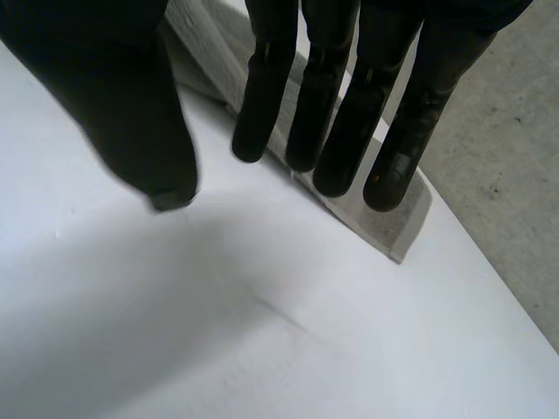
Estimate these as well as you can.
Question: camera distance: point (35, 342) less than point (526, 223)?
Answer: Yes.

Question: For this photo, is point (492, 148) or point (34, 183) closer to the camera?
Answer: point (34, 183)

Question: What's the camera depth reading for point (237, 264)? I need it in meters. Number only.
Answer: 0.230

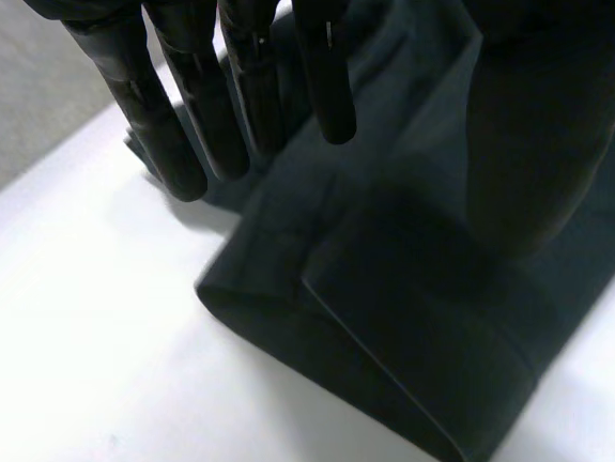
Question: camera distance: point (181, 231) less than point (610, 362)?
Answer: No.

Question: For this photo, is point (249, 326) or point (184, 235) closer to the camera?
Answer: point (249, 326)

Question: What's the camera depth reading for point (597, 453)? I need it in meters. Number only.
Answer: 0.125

